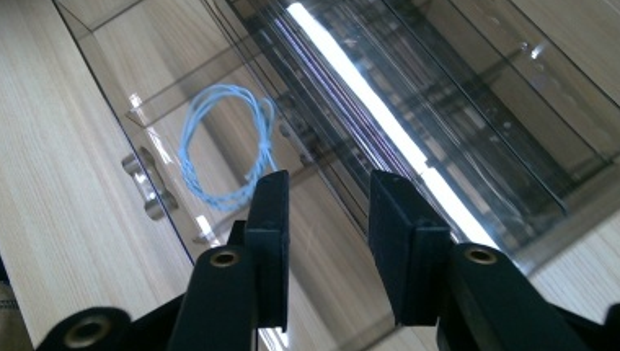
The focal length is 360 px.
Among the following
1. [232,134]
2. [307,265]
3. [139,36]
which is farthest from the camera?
[139,36]

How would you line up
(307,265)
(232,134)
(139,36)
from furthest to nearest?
(139,36) → (232,134) → (307,265)

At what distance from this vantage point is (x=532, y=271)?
0.225 meters

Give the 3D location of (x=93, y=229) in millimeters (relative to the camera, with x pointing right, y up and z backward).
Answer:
(-151, -38, -242)

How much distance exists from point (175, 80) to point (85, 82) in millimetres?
73

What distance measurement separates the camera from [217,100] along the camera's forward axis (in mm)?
264

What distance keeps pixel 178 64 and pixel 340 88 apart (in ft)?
0.417

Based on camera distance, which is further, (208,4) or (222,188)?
(208,4)

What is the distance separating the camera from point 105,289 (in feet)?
0.760

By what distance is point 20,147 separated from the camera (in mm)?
260

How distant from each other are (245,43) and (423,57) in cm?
13.6

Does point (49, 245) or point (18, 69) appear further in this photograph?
point (18, 69)

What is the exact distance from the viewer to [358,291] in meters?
0.226

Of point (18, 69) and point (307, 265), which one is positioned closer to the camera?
point (307, 265)

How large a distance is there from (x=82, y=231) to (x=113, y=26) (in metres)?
0.166

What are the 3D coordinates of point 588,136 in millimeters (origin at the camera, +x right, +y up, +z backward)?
(192, 27, -249)

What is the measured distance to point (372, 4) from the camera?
11.06 inches

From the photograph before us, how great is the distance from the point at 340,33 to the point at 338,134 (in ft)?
0.275

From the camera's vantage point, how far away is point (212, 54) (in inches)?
10.77

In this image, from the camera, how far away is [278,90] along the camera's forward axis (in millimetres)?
264

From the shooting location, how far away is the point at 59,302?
23.1 cm

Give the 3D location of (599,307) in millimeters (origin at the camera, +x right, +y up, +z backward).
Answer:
(175, -80, -218)

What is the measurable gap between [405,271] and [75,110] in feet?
0.934
